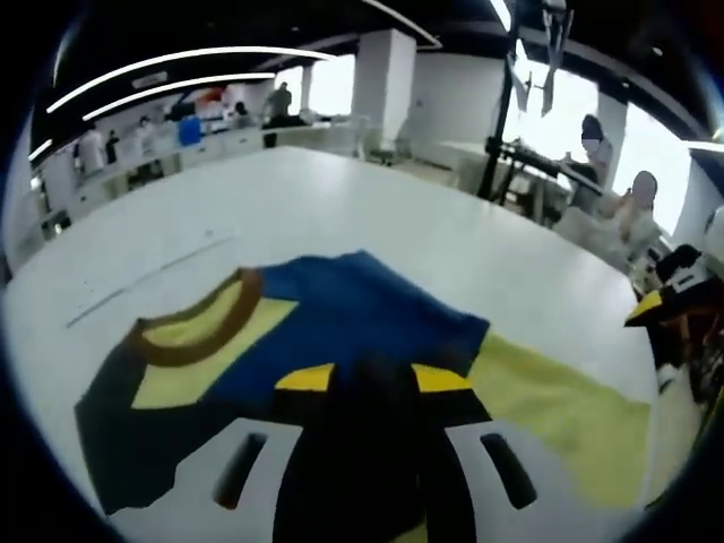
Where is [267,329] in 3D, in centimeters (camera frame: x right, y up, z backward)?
(-7.5, -4.6, -15.9)

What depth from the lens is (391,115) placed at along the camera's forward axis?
361.4 centimetres

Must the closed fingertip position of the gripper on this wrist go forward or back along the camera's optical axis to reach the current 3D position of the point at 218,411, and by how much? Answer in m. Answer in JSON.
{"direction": "back", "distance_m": 0.024}

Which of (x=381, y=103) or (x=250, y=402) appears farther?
(x=381, y=103)

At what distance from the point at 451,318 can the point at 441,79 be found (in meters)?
4.88

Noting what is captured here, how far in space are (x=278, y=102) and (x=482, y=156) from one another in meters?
3.84

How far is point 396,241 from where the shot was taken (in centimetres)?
28.7

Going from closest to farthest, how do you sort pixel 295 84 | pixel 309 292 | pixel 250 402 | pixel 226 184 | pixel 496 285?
pixel 250 402 → pixel 309 292 → pixel 496 285 → pixel 226 184 → pixel 295 84

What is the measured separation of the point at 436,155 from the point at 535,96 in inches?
127.54

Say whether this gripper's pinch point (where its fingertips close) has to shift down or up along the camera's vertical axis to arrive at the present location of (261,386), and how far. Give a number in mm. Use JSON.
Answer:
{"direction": "down", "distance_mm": 23}

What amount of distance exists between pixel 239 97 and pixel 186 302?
6659mm

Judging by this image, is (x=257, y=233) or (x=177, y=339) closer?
(x=177, y=339)

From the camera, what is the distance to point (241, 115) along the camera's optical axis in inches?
124.33

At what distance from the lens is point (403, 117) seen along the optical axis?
3767 millimetres

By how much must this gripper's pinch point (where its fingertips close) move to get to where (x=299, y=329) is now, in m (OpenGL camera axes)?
(-0.049, 0.004, -0.040)

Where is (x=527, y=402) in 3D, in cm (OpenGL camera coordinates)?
(11.2, -9.7, -12.3)

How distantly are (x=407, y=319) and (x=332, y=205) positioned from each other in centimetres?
24.5

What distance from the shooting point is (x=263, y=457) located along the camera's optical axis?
0.140 ft

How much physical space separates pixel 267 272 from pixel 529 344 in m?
0.25

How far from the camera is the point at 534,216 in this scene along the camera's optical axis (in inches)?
59.93

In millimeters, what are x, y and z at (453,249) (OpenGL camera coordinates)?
(101, 20, -284)

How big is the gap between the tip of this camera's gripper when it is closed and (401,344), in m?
0.04

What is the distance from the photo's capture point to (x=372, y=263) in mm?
232

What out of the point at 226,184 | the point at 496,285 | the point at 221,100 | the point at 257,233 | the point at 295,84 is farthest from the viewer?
the point at 295,84

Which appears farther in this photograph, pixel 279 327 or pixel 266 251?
pixel 266 251

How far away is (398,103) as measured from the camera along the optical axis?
3.56m

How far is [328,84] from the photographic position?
168.09 inches
